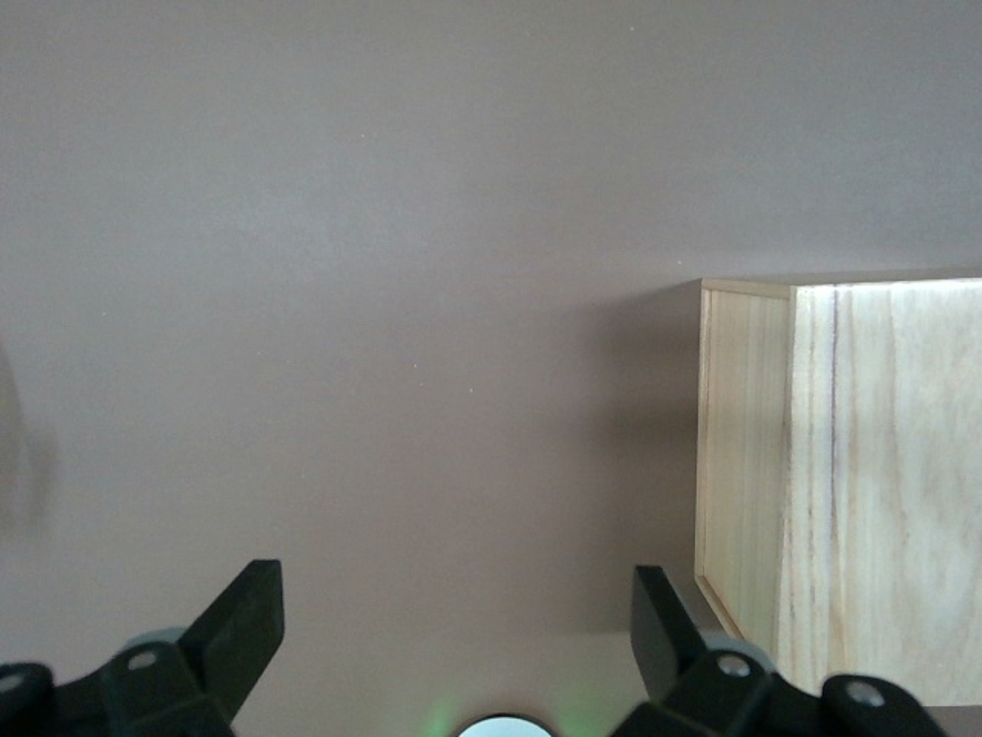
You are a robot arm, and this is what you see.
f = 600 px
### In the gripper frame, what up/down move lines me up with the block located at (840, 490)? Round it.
down: 5 cm

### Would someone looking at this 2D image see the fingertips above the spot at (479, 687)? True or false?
true

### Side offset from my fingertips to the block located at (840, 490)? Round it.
right: 27 cm

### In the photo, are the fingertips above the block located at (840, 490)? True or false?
false

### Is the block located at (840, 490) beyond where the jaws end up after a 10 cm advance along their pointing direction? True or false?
true

